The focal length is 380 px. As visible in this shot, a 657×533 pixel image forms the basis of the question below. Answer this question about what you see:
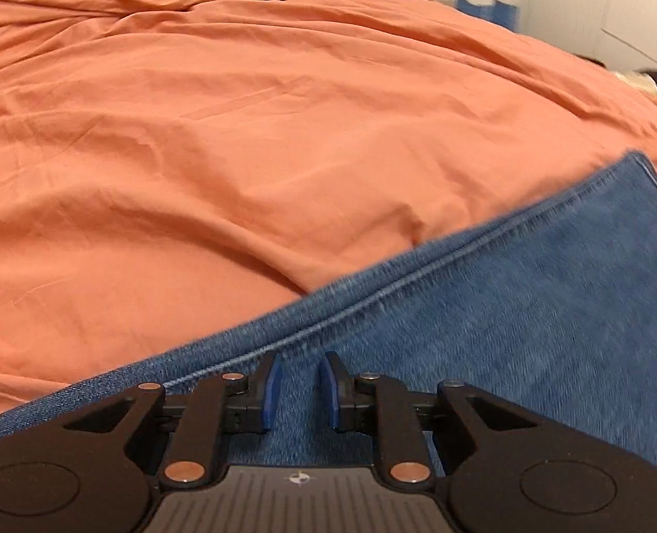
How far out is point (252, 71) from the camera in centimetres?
30.3

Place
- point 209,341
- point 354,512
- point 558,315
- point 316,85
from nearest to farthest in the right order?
point 354,512 < point 209,341 < point 558,315 < point 316,85

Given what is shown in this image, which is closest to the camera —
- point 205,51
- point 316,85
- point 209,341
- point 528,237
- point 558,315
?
point 209,341

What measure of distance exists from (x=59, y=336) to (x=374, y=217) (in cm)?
16.9

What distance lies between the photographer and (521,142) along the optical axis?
0.866 ft

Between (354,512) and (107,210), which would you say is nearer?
(354,512)

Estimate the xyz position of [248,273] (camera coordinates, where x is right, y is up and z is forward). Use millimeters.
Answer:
(-38, -3, 177)

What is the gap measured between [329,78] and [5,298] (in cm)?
28.9

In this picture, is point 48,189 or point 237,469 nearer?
point 237,469

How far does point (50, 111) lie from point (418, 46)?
0.375m

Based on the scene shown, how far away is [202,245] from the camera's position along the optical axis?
0.184 meters

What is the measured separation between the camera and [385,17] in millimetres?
406

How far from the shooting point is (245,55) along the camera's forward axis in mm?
341

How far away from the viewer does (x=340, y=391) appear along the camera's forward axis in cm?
10.3

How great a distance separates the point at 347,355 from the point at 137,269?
0.361 feet

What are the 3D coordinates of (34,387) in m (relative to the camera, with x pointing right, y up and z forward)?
(-0.129, -0.055, 0.125)

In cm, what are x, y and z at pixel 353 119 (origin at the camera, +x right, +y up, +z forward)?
(1.9, 10.6, 26.2)

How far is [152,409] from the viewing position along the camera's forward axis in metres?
0.078

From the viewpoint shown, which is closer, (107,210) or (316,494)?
(316,494)

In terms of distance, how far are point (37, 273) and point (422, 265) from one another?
0.659 ft

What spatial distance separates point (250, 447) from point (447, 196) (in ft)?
0.561

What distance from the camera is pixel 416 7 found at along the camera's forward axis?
55.1 cm

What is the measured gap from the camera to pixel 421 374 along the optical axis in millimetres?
147
